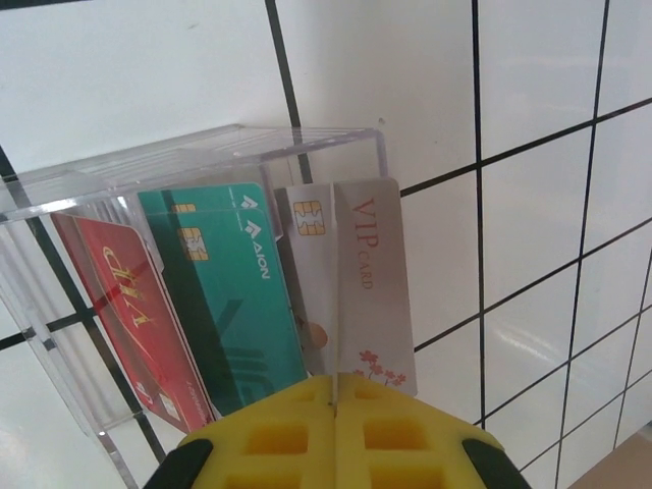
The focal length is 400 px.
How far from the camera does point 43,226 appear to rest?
5.20 inches

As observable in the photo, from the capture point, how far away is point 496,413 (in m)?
0.312

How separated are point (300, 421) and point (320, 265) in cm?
6.5

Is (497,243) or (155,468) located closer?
(155,468)

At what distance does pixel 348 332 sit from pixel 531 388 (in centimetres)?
25.9

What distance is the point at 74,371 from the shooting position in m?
0.153

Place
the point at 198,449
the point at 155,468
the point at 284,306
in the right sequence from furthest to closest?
the point at 155,468
the point at 284,306
the point at 198,449

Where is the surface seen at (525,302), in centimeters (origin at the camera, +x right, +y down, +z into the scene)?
(14.0, 3.7, 28.1)

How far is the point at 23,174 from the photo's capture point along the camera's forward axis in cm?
12.8

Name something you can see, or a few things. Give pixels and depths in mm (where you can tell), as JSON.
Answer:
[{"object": "clear plastic box", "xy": [204, 153]}, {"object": "teal card", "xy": [229, 285], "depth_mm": 123}, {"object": "red card", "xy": [122, 306], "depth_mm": 128}]

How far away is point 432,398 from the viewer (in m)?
0.267

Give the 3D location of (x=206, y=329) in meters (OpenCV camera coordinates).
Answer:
(-0.040, 0.027, 0.133)

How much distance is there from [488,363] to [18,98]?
0.964 ft

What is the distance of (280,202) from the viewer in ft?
0.402

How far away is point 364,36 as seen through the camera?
6.52 inches

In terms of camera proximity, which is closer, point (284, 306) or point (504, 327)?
point (284, 306)

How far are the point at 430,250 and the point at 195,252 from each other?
14.1 cm

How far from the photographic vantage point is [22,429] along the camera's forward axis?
0.152 metres
